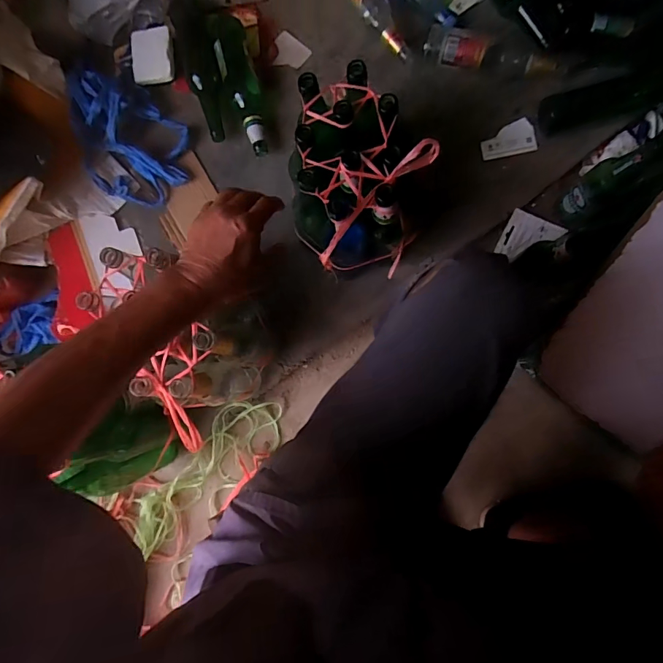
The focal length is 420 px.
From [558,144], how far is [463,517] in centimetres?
70.3

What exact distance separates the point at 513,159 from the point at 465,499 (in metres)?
0.636

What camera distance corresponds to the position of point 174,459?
0.800 m

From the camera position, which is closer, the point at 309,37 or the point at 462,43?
the point at 462,43

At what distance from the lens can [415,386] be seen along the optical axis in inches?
13.23

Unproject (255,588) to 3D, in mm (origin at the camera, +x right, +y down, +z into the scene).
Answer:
(-36, 124, 202)

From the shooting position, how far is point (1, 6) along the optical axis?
0.744m

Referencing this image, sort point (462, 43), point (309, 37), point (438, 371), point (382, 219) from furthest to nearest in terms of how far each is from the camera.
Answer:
point (309, 37)
point (462, 43)
point (382, 219)
point (438, 371)

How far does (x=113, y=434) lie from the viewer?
66.6cm

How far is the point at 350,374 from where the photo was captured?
37.8 centimetres

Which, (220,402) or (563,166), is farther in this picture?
(563,166)

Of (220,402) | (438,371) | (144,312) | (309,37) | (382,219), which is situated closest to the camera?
(438,371)

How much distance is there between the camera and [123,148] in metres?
0.803

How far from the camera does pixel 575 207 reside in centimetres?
71.0

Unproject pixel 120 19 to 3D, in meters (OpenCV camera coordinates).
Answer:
(-0.380, -0.562, 0.756)

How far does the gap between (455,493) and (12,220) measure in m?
0.937

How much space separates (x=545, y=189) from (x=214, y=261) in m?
0.655

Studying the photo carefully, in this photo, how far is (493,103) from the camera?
785 mm

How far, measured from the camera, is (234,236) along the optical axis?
16.30 inches

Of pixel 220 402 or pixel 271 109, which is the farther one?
pixel 271 109

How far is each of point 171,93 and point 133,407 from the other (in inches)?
24.33

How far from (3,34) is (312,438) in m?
0.909

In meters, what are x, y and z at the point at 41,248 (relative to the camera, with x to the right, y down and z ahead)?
(-0.556, -0.159, 0.807)
